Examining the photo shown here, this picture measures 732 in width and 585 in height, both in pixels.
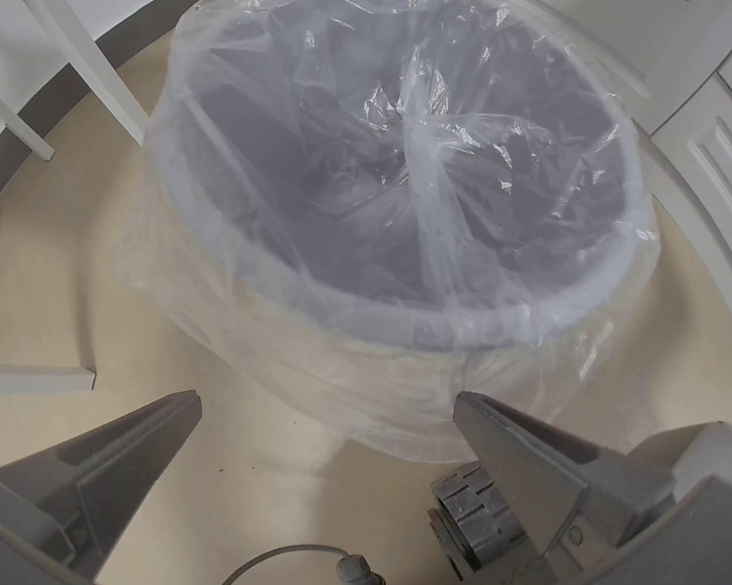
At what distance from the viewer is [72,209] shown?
0.299 metres

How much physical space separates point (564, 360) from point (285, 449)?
0.349 meters

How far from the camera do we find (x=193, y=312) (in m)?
0.293

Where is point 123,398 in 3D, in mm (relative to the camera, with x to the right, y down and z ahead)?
(-297, 144, 264)

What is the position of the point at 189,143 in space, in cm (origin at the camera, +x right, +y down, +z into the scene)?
(-6.4, -5.5, 8.1)

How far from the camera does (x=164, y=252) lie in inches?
11.98

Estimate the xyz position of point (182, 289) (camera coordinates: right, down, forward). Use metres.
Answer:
(-0.221, 0.001, 0.295)

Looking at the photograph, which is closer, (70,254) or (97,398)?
(97,398)

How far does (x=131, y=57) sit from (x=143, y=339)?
26.92 inches

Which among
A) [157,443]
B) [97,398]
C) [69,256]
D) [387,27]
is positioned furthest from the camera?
[69,256]

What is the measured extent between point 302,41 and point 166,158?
0.132 meters

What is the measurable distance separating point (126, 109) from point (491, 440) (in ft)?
1.371

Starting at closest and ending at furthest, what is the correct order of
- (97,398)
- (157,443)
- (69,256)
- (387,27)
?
(157,443)
(387,27)
(97,398)
(69,256)

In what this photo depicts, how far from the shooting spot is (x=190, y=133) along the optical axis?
0.083 m

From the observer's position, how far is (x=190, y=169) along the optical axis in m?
0.075

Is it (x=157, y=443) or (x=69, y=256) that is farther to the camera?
(x=69, y=256)

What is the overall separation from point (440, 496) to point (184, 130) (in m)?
0.311

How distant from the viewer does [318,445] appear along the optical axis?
0.282 metres

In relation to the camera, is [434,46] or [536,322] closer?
[536,322]

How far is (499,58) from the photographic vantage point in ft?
0.471

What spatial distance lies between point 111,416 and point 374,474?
1.095 ft

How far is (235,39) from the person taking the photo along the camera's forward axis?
101mm

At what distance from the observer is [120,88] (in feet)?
0.601
